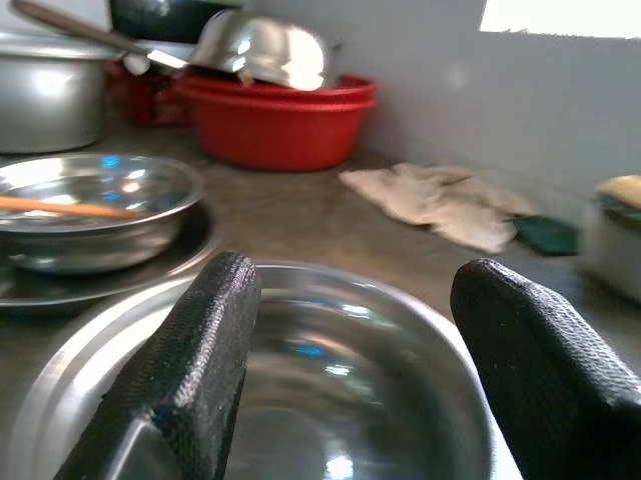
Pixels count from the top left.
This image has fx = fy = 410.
In terms of distance to the camera, between the point at column 101, row 188 and the point at column 414, row 401 the larger belongs to the point at column 101, row 188.
The picture puts the point at column 110, row 282 at a depth of 248 mm.
Weighing the point at column 332, row 348 against the point at column 129, row 310 for camera distance, the nearer is the point at column 129, row 310.
Comparing the point at column 387, row 192 with the point at column 278, row 427, the nearer to the camera is the point at column 278, row 427.
The point at column 278, row 427 and the point at column 332, row 348 are 43 mm apart.
Between the point at column 129, row 310 and the point at column 387, row 192, the distance is 361 mm.
